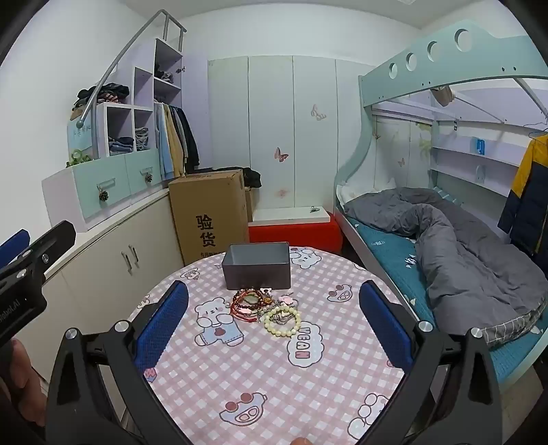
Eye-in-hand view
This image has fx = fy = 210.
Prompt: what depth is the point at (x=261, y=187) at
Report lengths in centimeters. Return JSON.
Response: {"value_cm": 192.2}

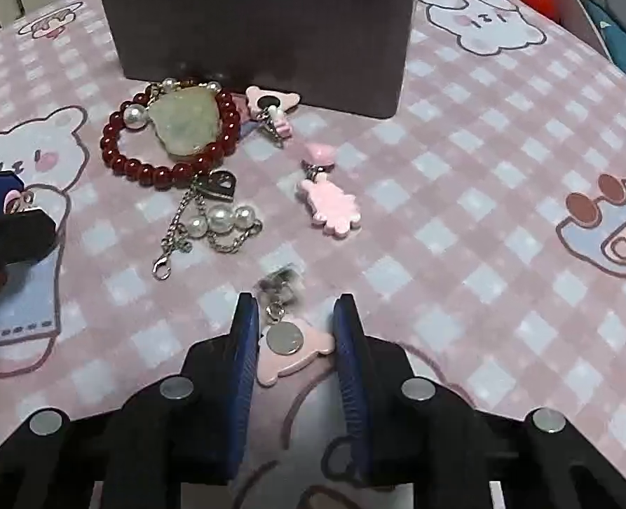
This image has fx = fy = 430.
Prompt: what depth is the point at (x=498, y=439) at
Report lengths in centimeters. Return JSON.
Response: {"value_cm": 7.2}

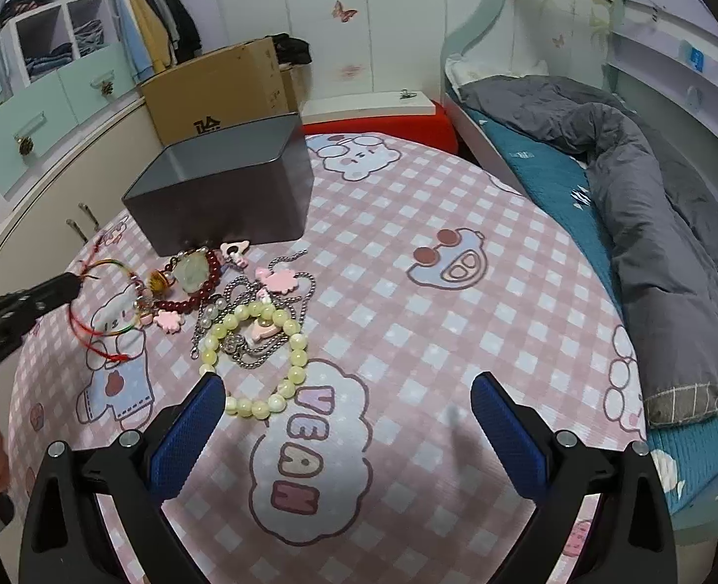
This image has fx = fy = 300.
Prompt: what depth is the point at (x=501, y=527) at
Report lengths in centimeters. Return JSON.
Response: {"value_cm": 9.8}

